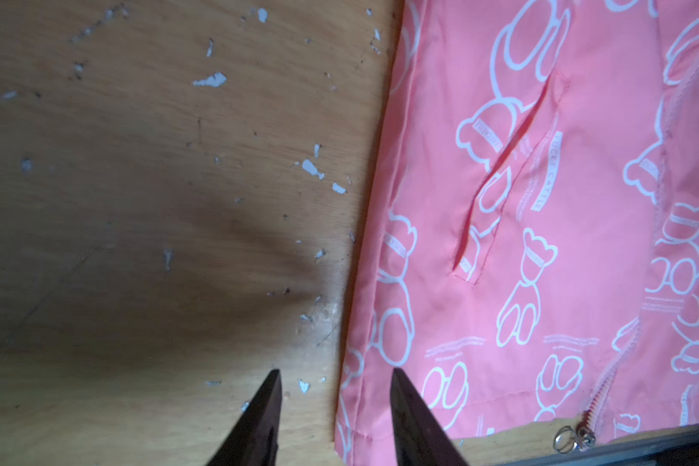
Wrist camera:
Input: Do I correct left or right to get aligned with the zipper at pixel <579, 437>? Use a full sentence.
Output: With the gripper as reference, the zipper at pixel <579, 437> sits to the right.
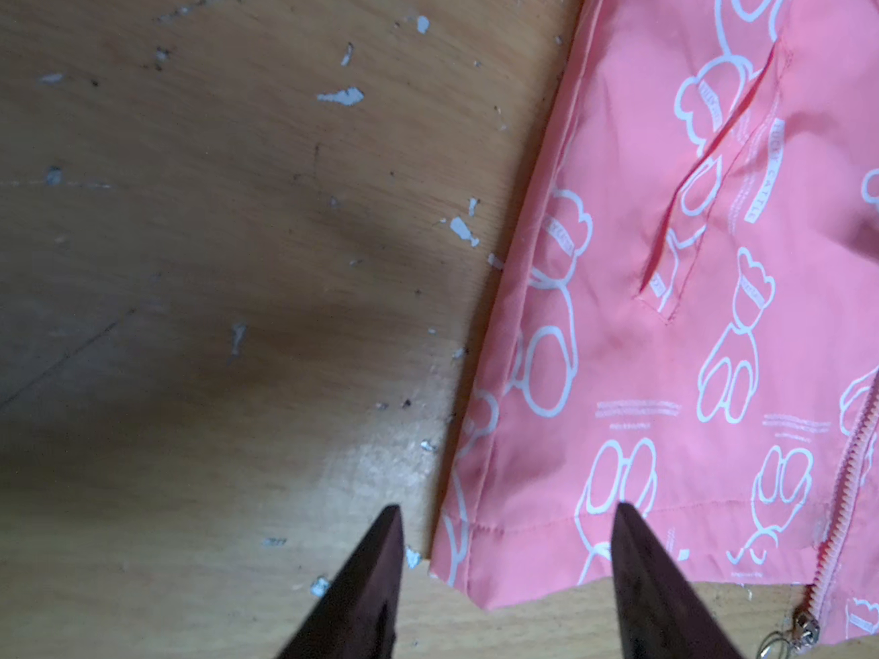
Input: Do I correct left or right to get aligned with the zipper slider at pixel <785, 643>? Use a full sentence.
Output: With the gripper as reference, the zipper slider at pixel <785, 643> sits to the right.
